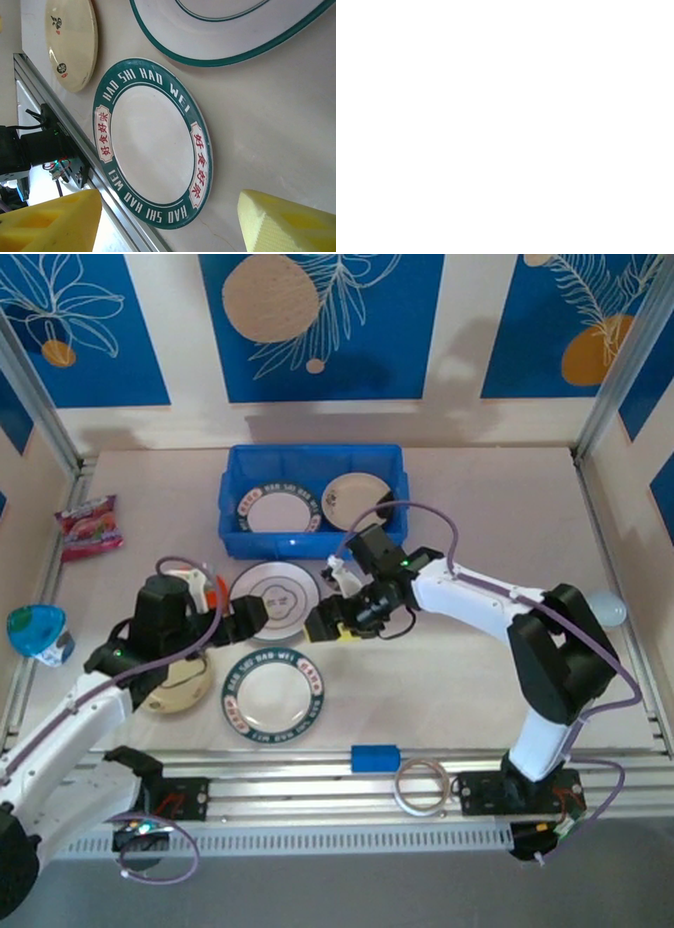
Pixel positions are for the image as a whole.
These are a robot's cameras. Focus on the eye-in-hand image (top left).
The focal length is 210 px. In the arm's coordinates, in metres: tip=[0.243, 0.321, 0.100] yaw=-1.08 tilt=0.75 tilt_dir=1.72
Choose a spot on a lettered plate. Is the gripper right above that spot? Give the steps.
Lettered plate: at (152, 142)
Going straight down, the gripper lands at: (245, 150)
Offset right in the picture ≈ -0.102 m
Offset up in the picture ≈ -0.016 m, after correcting for the viewing angle (in raw pixels, the point is above the landing spot)
Picture right, in the arm's axes = (cos(yaw), sin(yaw)) = (cos(-1.08), sin(-1.08)) = (0.471, -0.882)
Picture up, in the arm's axes = (-sin(yaw), cos(yaw)) = (0.882, 0.471)
Move = offset right * picture right + offset up * picture up = -0.102 * (0.471, -0.882) + (-0.016) * (0.882, 0.471) = (-0.062, 0.082) m
New position = tip + move = (0.243, 0.321) + (-0.062, 0.082) = (0.181, 0.403) m
Distance to move = sqrt((-0.062)^2 + 0.082^2) = 0.103 m
Lined up (within 0.02 m)? 0.103 >= 0.02, so no
